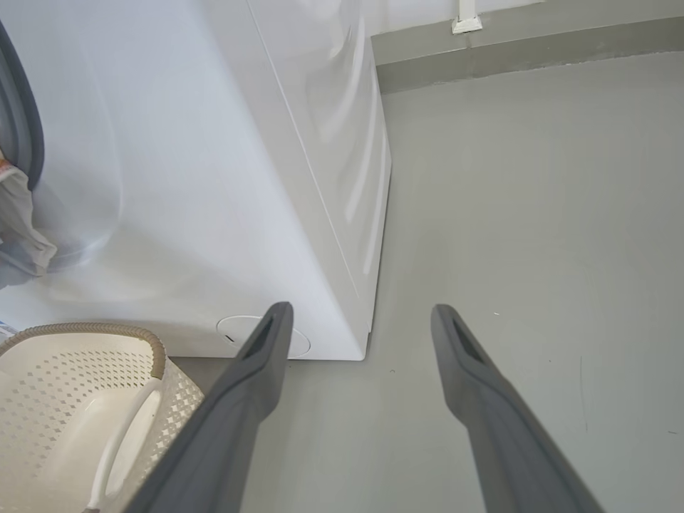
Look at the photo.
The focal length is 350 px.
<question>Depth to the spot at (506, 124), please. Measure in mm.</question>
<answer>About 639 mm</answer>
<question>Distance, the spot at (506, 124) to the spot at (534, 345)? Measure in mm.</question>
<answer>About 443 mm</answer>
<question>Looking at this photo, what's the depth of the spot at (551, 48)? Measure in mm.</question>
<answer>About 696 mm</answer>
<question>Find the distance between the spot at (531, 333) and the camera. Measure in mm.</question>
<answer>About 385 mm</answer>
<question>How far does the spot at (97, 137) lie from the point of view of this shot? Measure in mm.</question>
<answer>About 225 mm</answer>
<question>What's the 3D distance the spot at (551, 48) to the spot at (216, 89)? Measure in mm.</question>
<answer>About 799 mm</answer>
